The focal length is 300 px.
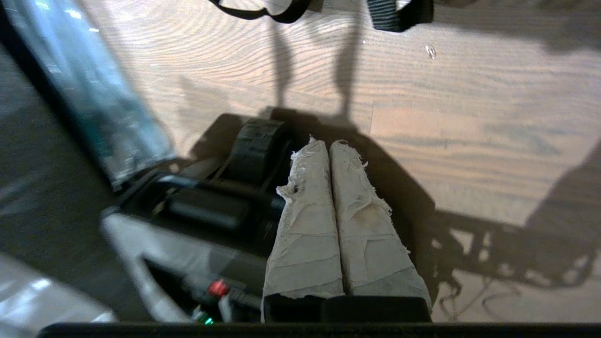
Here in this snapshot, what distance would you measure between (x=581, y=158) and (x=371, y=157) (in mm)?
275

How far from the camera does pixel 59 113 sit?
0.575 meters

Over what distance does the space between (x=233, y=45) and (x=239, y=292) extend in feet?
1.162

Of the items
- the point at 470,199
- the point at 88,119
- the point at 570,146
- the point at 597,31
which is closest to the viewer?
the point at 597,31

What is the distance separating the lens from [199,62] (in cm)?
50.4

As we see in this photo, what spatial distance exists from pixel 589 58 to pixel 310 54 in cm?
31.5

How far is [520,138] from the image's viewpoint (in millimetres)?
396

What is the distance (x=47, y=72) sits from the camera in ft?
1.783

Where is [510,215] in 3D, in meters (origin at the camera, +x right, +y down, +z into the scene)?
(0.343, 0.075, 0.483)

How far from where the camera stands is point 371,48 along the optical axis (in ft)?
1.272

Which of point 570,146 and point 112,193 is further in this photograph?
point 112,193

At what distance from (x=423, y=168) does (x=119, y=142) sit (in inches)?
24.34

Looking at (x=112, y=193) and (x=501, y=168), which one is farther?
(x=112, y=193)

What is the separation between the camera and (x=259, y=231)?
34.3cm

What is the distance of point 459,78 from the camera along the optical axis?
0.373 metres

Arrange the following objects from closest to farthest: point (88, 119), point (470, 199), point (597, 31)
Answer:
1. point (597, 31)
2. point (470, 199)
3. point (88, 119)

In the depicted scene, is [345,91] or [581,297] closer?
[345,91]

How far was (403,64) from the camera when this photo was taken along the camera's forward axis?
0.386m

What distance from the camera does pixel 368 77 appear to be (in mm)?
415

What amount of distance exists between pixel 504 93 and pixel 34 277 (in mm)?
847

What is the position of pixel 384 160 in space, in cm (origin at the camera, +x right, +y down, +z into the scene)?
(14.1, -1.4, 49.9)

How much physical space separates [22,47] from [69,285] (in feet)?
1.562

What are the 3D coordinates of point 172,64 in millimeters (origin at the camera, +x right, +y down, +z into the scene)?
(-224, -185, 528)
